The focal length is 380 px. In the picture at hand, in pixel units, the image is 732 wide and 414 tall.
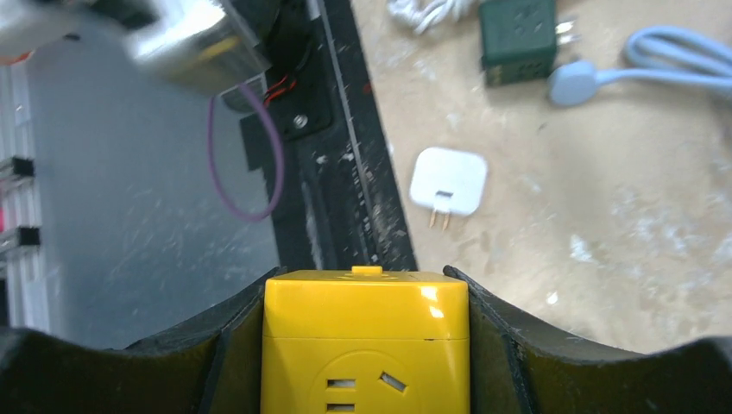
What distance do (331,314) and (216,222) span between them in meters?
0.386

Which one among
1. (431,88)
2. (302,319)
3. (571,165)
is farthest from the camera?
(431,88)

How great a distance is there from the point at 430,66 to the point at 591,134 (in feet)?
0.530

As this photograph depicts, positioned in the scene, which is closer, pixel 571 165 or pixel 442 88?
pixel 571 165

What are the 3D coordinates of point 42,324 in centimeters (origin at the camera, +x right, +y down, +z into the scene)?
(-47.6, 16.2, 53.3)

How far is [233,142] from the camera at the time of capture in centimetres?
44.6

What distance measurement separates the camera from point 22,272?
555mm

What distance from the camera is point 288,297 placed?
4.05 inches

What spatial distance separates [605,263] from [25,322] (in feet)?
2.471

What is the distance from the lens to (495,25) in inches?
11.73

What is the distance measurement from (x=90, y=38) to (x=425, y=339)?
694 mm

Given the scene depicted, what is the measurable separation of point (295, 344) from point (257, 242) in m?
0.342

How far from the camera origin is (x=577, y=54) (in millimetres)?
329

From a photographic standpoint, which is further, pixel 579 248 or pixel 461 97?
pixel 461 97

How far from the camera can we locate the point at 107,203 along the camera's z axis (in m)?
0.510

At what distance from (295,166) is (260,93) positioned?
0.102 m

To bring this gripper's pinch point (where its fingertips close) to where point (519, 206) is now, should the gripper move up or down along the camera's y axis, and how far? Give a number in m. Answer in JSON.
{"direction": "up", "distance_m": 0.031}

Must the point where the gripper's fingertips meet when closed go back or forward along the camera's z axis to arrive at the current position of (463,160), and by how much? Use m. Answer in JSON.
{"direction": "forward", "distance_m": 0.192}

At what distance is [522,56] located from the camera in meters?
0.294

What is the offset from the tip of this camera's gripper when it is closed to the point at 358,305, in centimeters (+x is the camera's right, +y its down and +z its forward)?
(-0.2, -0.1, -4.6)

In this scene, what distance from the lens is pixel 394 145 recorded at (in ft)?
1.243

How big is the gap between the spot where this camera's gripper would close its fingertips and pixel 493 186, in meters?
0.232

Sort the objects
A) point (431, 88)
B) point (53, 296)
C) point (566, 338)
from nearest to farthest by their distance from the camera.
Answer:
point (566, 338)
point (431, 88)
point (53, 296)

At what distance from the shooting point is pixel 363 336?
0.332ft

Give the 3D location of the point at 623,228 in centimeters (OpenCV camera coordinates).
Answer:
(20.7, 1.4, 30.7)

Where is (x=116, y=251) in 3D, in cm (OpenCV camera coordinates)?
(-34.3, 5.3, 49.8)
